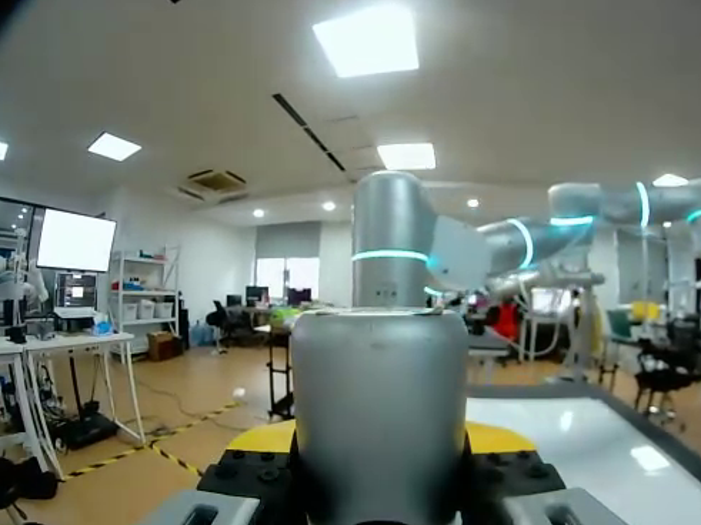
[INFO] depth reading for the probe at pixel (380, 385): 0.07 m.
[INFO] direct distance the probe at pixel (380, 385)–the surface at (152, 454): 2.10 m.
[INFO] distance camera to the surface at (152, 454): 1.30 m.
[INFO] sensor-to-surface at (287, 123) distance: 2.68 m.
